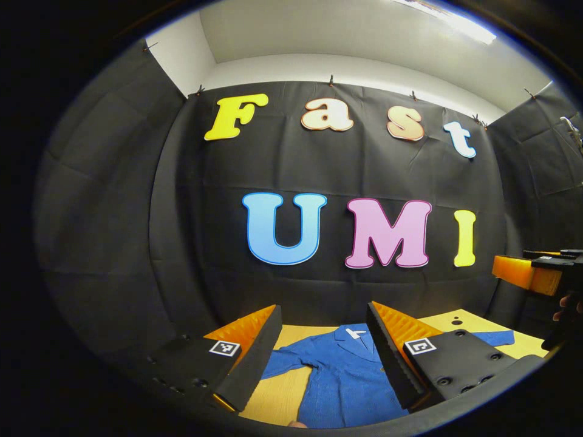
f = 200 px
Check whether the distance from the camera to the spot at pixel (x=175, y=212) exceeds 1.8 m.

no

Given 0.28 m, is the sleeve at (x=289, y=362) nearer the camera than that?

no

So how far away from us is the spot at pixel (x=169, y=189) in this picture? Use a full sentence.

The camera is separated from the spot at pixel (x=169, y=189) by 0.783 m.

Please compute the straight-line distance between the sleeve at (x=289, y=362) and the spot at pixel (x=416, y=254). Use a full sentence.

The distance of the sleeve at (x=289, y=362) from the spot at pixel (x=416, y=254) is about 0.695 m.

